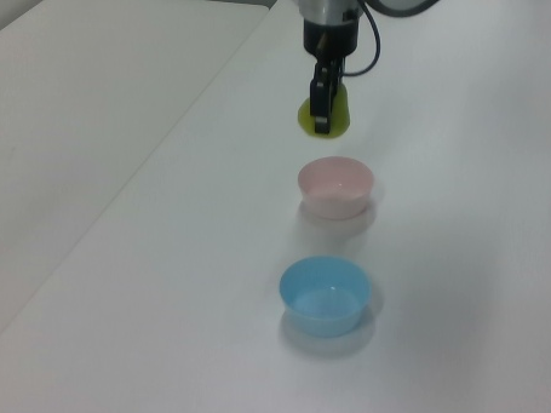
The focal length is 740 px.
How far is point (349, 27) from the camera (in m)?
0.964
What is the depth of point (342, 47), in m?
0.976
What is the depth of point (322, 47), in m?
0.976
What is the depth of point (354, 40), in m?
0.983
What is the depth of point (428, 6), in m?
0.831
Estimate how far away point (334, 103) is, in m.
1.109
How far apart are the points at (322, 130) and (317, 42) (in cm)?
13.5
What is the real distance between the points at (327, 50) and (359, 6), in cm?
7.1
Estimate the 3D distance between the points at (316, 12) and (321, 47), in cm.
5.4
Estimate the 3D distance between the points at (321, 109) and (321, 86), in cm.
4.6
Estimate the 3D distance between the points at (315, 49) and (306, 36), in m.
0.021
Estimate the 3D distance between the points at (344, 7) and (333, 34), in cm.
4.2
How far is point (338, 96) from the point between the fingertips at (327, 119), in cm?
3.9
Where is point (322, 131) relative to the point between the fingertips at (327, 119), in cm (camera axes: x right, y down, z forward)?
-1.1, 2.0, -3.9
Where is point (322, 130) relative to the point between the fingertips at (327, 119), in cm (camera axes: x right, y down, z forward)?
-1.1, 1.9, -4.1
